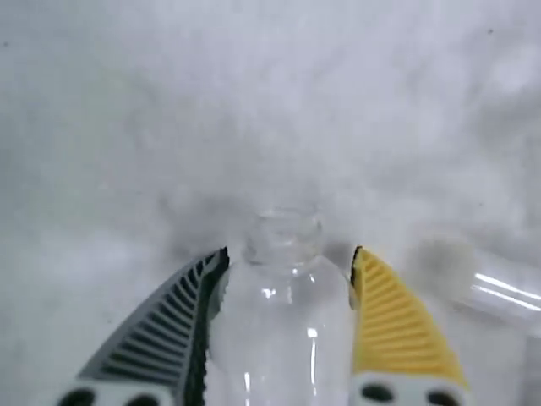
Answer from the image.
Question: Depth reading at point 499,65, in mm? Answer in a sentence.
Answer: Point 499,65 sits 108 mm from the camera.

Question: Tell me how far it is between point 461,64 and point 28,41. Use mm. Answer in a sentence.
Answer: Going straight from point 461,64 to point 28,41 covers 122 mm.

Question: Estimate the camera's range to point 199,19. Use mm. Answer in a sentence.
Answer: Point 199,19 sits 105 mm from the camera.

